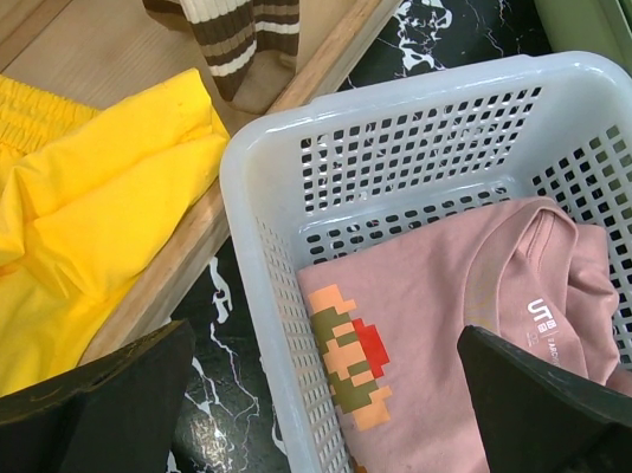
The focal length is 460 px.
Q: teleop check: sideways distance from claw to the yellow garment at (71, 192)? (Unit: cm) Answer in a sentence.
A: The horizontal offset in the image from the tool tip to the yellow garment at (71, 192) is 15.4 centimetres left.
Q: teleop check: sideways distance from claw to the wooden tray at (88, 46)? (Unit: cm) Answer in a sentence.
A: The horizontal offset in the image from the tool tip to the wooden tray at (88, 46) is 19.9 centimetres left.
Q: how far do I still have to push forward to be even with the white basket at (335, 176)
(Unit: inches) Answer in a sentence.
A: Along where the gripper points, the separation between its tips and the white basket at (335, 176) is 7.0 inches.
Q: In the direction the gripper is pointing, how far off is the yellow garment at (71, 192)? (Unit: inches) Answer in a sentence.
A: The approach-axis offset between the TCP and the yellow garment at (71, 192) is 5.1 inches.
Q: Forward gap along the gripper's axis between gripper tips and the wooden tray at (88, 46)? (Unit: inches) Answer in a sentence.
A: The fingertips would draw level with the wooden tray at (88, 46) after a forward move of 11.6 inches.
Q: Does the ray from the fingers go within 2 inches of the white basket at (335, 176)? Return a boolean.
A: false
